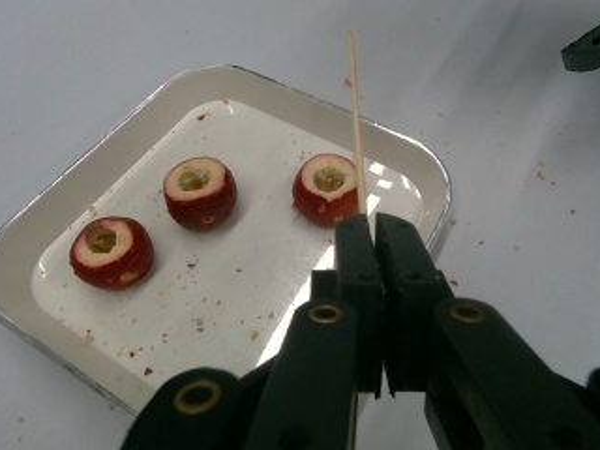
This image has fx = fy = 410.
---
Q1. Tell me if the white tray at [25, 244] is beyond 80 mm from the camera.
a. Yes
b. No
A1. a.

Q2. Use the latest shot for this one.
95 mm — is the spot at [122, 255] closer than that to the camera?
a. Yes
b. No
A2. b.

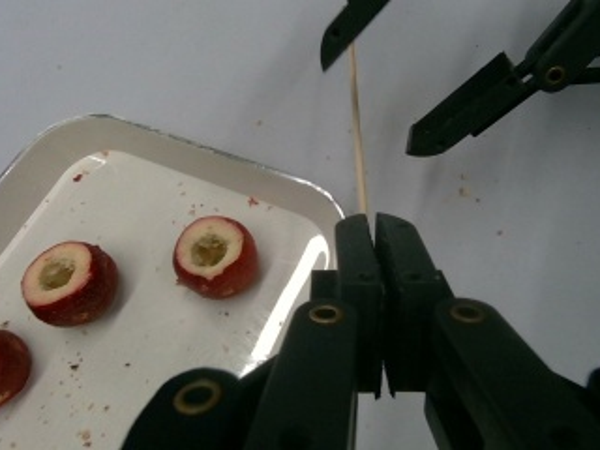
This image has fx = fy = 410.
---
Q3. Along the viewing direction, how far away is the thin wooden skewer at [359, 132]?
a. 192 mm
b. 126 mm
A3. a.

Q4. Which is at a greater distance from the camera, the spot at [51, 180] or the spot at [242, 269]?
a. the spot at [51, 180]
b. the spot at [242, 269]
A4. a.

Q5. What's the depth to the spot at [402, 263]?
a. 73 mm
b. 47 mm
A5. a.

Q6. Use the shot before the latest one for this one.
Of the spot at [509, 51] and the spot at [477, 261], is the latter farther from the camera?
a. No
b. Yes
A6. a.

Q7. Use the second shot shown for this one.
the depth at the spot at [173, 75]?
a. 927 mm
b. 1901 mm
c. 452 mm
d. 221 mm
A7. d.

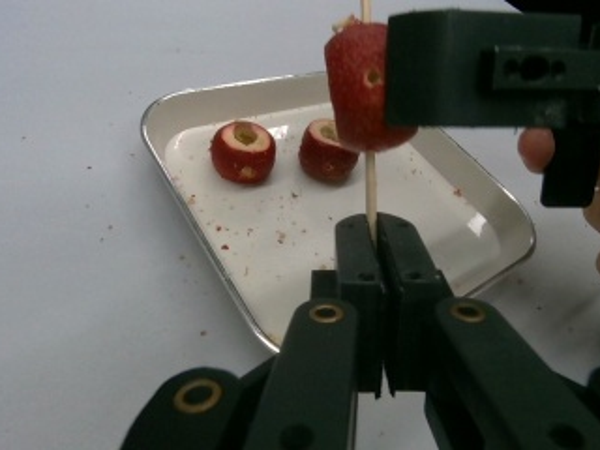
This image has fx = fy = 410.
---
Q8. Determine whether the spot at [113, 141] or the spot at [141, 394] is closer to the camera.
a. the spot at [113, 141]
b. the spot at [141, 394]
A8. b.

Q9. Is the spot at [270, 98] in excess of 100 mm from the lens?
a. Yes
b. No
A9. a.

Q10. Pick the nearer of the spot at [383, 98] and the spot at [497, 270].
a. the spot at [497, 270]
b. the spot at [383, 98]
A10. b.

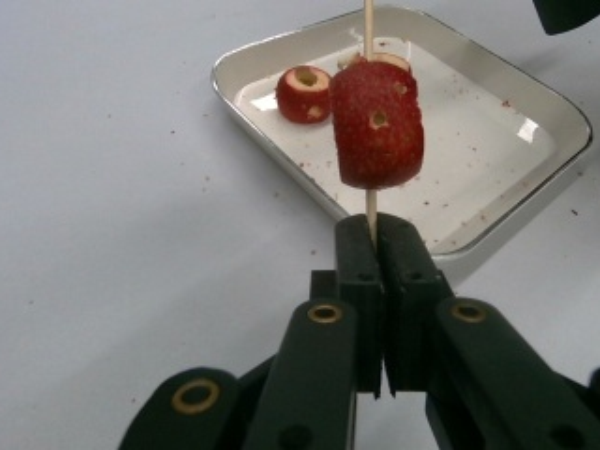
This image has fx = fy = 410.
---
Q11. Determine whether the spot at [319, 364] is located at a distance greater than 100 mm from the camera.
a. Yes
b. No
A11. b.

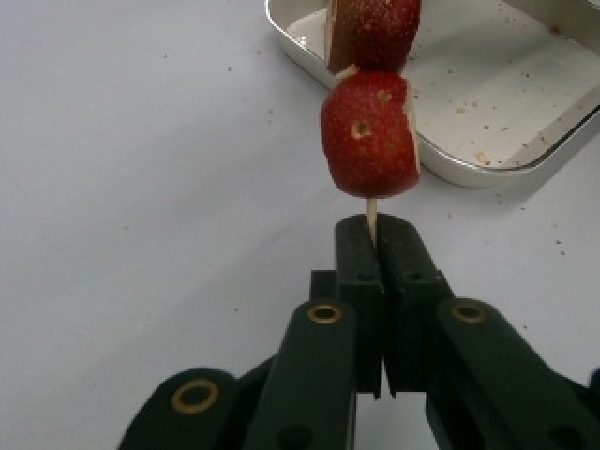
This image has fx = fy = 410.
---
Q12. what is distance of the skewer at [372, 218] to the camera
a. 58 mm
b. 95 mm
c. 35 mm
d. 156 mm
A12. b.

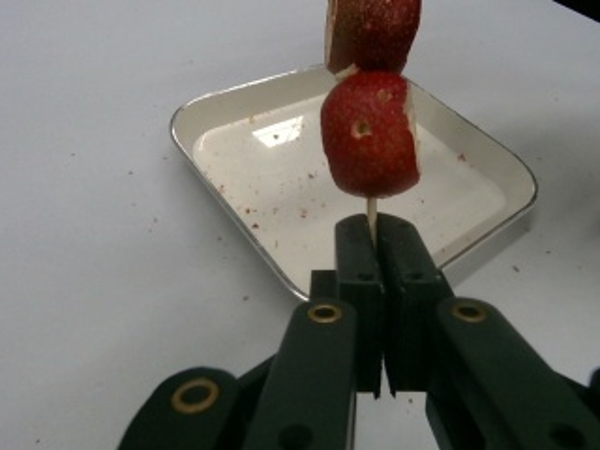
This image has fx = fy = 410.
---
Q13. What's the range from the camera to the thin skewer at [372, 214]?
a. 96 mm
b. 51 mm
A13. a.

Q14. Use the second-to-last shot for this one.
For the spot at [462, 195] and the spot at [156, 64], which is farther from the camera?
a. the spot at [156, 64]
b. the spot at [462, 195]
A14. a.

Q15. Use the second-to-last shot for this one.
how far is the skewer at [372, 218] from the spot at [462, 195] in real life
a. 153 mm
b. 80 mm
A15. b.

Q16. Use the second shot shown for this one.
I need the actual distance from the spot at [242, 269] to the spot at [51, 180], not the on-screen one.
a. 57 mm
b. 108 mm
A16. b.

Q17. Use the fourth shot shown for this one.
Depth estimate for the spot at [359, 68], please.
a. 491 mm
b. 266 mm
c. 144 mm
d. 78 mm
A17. d.

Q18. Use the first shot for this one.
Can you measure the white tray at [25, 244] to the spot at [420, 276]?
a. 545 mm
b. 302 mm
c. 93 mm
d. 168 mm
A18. d.

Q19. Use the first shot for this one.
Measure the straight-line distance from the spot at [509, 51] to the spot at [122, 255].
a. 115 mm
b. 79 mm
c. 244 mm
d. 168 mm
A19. c.

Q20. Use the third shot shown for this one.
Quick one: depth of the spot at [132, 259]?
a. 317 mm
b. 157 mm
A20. b.

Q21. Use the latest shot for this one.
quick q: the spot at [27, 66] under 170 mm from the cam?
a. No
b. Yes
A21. a.

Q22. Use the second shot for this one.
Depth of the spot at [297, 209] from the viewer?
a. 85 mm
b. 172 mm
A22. b.

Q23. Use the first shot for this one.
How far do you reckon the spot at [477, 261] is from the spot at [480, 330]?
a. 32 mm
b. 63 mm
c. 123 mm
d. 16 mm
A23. c.

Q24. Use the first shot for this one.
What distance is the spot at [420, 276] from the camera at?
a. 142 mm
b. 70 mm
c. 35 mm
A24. b.

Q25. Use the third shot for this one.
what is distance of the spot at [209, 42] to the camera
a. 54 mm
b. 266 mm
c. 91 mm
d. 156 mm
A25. b.

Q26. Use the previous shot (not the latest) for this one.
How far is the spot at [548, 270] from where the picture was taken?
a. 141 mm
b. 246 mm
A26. a.

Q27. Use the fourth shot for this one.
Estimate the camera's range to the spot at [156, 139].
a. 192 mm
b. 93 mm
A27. a.

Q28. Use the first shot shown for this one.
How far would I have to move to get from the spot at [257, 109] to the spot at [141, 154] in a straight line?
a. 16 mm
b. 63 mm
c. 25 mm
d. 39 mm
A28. b.

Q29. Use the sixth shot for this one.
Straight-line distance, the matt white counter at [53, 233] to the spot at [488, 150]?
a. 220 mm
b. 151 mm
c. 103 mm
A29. a.

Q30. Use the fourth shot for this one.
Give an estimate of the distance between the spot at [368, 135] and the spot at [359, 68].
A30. 14 mm

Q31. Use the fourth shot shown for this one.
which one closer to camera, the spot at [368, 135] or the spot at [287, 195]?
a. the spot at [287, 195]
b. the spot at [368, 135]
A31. b.

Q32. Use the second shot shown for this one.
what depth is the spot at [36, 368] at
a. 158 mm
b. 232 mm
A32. a.

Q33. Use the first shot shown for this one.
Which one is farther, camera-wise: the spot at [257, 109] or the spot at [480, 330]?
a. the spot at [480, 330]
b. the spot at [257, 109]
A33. b.

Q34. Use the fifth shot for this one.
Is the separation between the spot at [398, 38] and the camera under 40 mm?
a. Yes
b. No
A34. b.

